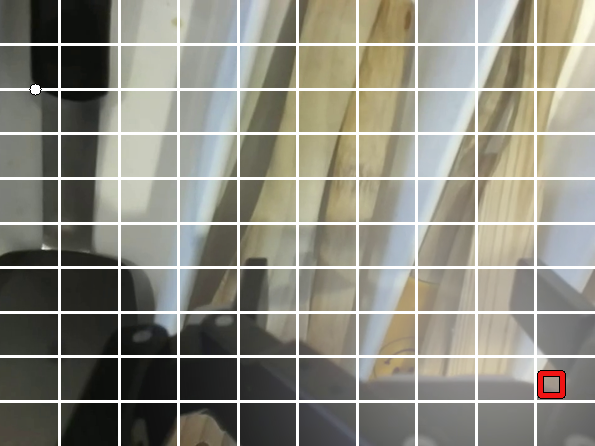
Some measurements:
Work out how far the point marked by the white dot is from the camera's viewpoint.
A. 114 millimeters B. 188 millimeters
B.

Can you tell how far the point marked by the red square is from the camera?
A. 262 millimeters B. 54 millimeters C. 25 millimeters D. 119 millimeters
A.

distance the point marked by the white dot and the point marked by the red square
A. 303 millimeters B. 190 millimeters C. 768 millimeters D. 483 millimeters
A.

